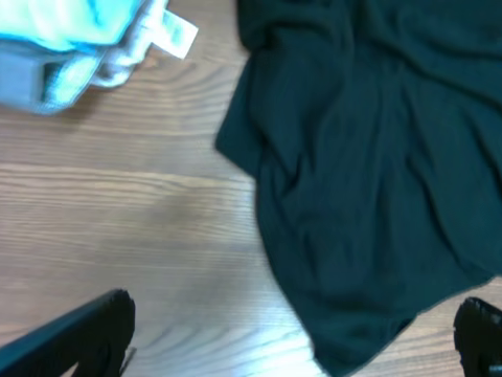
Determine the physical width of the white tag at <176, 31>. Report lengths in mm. around 35 millimetres
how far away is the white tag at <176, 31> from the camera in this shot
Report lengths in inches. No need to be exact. around 14 inches
